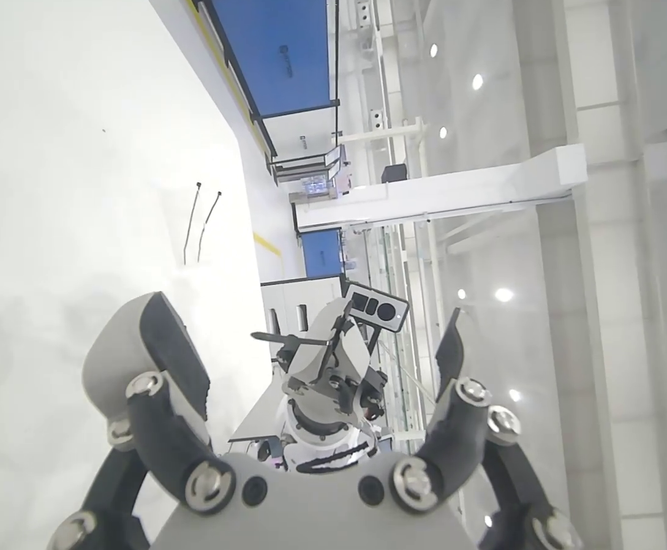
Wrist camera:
Question: Tell me whether pixel (x=277, y=141) is closer to the camera than pixel (x=65, y=116). (Y/N)
Answer: N

Question: Tell me whether pixel (x=310, y=248) is closer to the camera than pixel (x=628, y=302). (Y/N)
Answer: N

Question: Tell me whether pixel (x=290, y=122) is closer to the camera than pixel (x=195, y=78). (Y/N)
Answer: N

